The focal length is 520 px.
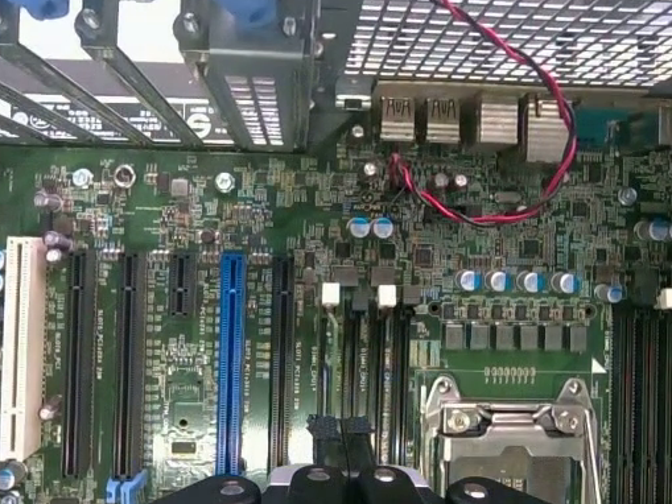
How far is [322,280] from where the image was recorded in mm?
219

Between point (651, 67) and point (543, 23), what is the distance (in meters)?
0.059

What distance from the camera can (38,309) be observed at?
0.205m

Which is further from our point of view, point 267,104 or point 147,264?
point 147,264

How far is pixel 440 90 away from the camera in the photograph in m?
0.195

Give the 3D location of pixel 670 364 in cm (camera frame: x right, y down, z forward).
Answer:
(14.3, 4.8, 22.8)

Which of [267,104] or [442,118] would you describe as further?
[442,118]

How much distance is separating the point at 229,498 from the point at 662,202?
224 mm

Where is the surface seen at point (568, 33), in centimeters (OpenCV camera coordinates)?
(6.4, -6.0, 14.4)

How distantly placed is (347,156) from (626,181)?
12.3cm

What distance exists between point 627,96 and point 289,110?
0.132m

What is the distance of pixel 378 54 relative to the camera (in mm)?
162

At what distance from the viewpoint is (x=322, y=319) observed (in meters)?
0.215

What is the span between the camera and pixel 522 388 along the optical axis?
0.225 metres

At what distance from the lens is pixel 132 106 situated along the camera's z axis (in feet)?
0.506

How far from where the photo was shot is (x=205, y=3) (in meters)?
0.105

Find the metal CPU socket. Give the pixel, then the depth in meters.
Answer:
[507,426], 0.218 meters
